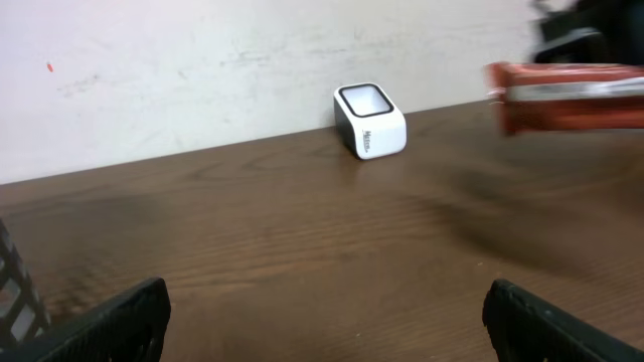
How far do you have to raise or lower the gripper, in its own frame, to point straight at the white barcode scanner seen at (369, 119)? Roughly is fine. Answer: down: 6cm
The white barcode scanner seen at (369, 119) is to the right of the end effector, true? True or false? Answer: true
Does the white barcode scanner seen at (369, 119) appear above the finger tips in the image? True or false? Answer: true
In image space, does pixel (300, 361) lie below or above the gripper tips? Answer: below
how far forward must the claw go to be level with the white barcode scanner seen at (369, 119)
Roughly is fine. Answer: 42cm
